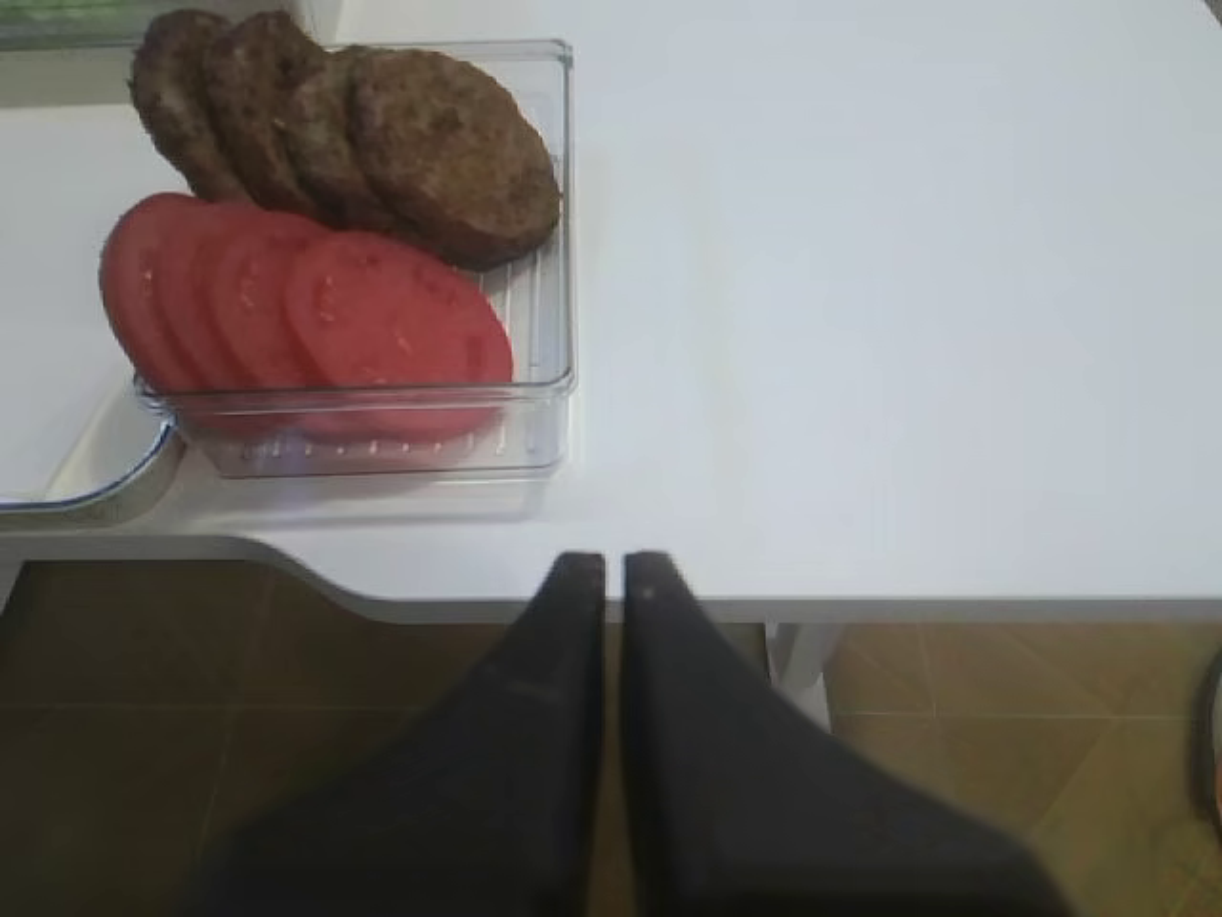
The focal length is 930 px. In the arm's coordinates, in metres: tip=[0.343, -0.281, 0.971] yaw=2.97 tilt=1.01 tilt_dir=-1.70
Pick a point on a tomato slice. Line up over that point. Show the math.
Tomato slice: at (138, 239)
Where the gripper would land: (648, 873)
Error right in the picture: about -0.152 m
Error up in the picture: about 0.168 m
Picture right, in the arm's axes = (cos(yaw), sin(yaw)) = (cos(2.97), sin(2.97)) = (-0.985, 0.171)
Picture up, in the arm's axes = (-sin(yaw), cos(yaw)) = (-0.171, -0.985)
Move = error right * picture right + error up * picture up = -0.152 * (-0.985, 0.171) + 0.168 * (-0.171, -0.985) = (0.121, -0.191) m
New position = tip + move = (0.343, -0.281) + (0.121, -0.191) = (0.464, -0.472) m
Distance to move = sqrt(0.121^2 + (-0.191)^2) = 0.226 m
Lined up already (within 0.02 m)? 0.226 >= 0.02, so no
